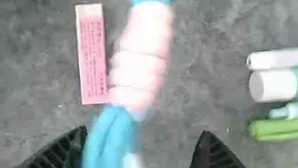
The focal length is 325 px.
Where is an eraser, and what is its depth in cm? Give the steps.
Pixel: (92, 54)
Opposite edges: (89, 3), (94, 103)
Span in the image = √((94 - 89)² + (103 - 3)²) = 100 px
Real span ≈ 5.9 cm
Depth = focal length · real span / span in the image = 325 · 5.9 / 100 = 19.2 cm
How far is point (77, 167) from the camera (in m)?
0.126
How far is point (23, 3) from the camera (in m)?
0.199
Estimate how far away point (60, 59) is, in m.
0.206
